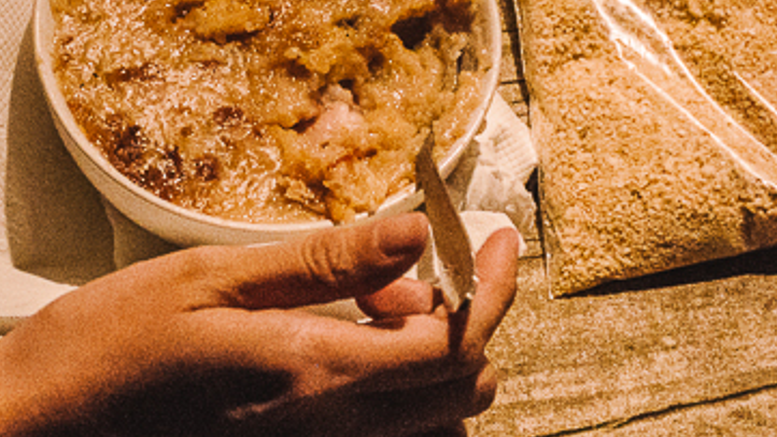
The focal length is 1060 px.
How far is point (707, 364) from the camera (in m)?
0.30
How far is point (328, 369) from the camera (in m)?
0.23
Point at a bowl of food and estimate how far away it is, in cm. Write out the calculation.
Position in the image: (263, 41)
Edges: (35, 50), (500, 33)
Span in pixels = √((500 - 35)² + (50 - 33)²) = 465 px
Real span ≈ 12.5 cm
Depth = focal length · real span / span in pixels = 1060 · 12.5 / 465 = 28.5 cm
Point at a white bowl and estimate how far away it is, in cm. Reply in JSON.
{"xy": [177, 214], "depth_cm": 25.8}
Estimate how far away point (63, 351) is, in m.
0.25
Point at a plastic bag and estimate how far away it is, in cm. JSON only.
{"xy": [674, 18], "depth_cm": 31.2}
